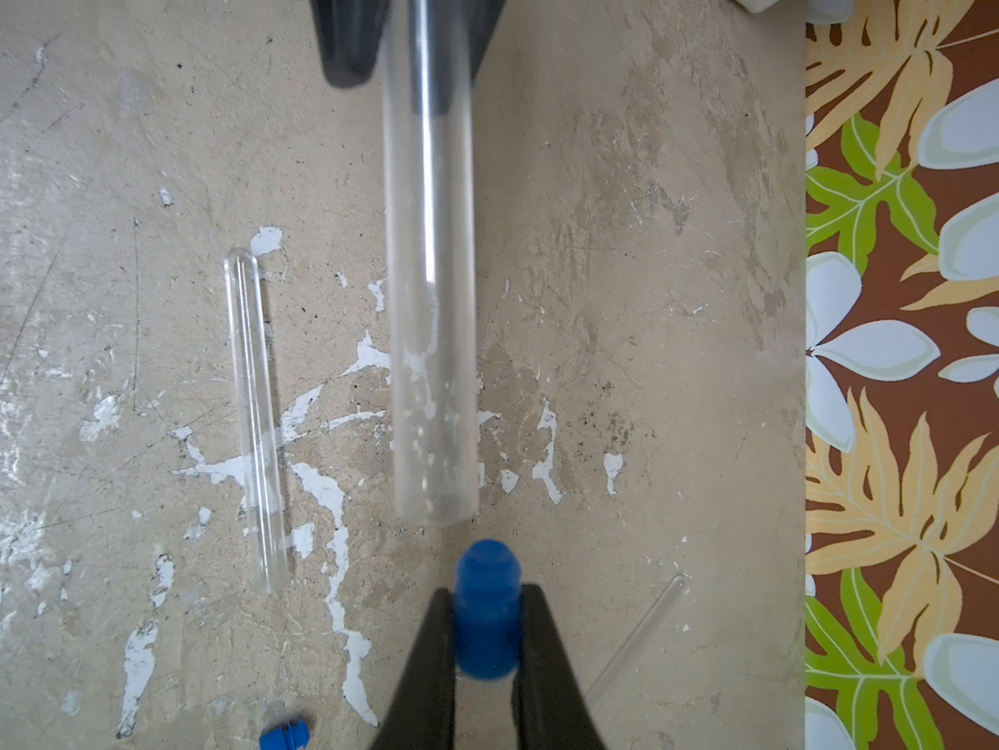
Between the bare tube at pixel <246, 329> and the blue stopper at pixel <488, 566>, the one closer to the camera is the blue stopper.
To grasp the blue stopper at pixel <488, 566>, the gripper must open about 1.3 cm.
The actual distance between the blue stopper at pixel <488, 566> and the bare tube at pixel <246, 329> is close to 17.2 cm.
